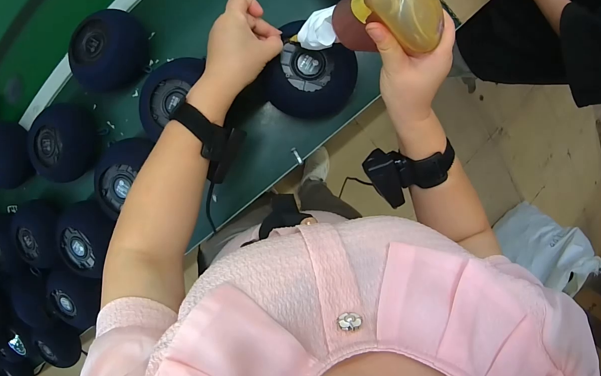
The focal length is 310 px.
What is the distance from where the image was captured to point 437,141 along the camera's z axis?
0.298m

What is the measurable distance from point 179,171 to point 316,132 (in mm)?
251

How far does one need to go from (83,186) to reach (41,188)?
133 millimetres

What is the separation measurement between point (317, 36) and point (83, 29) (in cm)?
35.5

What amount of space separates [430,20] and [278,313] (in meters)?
0.245

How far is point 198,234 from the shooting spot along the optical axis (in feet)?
1.585

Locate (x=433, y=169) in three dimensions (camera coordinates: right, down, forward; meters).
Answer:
(0.140, -0.017, 0.303)

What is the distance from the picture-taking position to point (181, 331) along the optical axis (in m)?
0.155

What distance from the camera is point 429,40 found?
214 millimetres

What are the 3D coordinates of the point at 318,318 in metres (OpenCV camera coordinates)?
(0.013, 0.086, 0.190)

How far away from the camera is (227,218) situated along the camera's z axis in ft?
1.591

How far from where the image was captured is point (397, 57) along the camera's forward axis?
242 millimetres

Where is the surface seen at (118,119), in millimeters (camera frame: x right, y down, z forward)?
(-310, -112, 450)

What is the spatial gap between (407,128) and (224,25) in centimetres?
21.7

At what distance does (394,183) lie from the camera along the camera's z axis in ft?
1.103

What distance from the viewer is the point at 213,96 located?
286 mm

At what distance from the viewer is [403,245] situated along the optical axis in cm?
21.4

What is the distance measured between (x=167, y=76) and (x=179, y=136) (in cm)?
13.1
